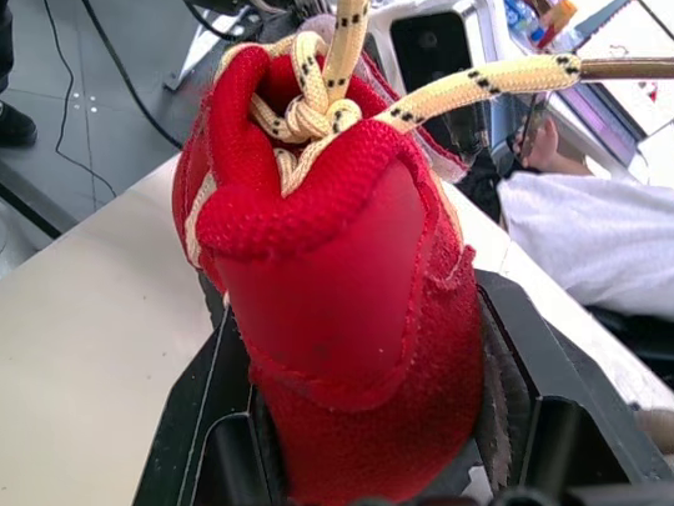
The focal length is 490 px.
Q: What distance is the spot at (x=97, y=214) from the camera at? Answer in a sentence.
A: The camera sees the spot at (x=97, y=214) at a depth of 405 mm.
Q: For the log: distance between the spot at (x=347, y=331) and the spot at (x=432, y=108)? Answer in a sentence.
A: The straight-line distance between the spot at (x=347, y=331) and the spot at (x=432, y=108) is 33 mm.
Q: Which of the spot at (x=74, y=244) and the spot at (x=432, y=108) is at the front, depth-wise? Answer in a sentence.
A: In the comparison between the spot at (x=74, y=244) and the spot at (x=432, y=108), the closer to the camera is the spot at (x=432, y=108).
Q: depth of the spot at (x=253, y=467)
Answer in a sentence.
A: Looking through the camera, the spot at (x=253, y=467) is about 65 mm away.
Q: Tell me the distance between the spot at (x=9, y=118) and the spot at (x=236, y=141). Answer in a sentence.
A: The distance of the spot at (x=9, y=118) from the spot at (x=236, y=141) is about 1442 mm.
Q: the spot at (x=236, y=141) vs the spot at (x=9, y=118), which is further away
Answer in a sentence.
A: Depth comparison of the spot at (x=236, y=141) and the spot at (x=9, y=118): the farther is the spot at (x=9, y=118).
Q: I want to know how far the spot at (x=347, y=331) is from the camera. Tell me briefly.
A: The spot at (x=347, y=331) is at a depth of 60 mm.
